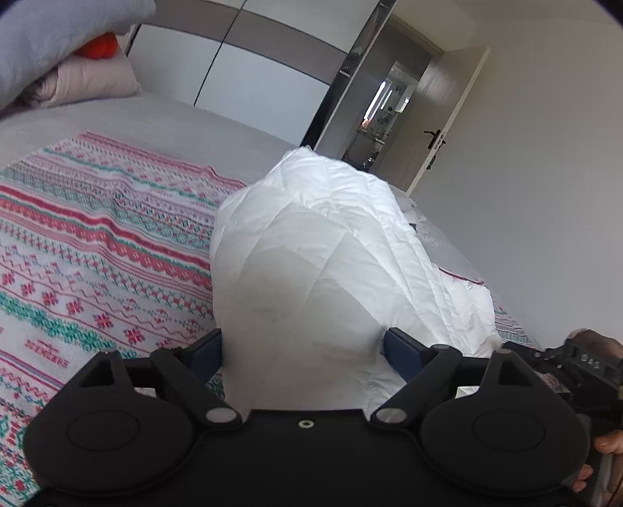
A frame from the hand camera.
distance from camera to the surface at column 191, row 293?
The camera is separated from the surface at column 191, row 293 by 25.4 cm.
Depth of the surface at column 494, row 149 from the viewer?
The surface at column 494, row 149 is at a depth of 147.5 cm.
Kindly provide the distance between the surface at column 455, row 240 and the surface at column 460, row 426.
The direct distance between the surface at column 455, row 240 and the surface at column 460, row 426 works out to 191.9 cm.
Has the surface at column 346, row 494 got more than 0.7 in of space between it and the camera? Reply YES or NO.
YES
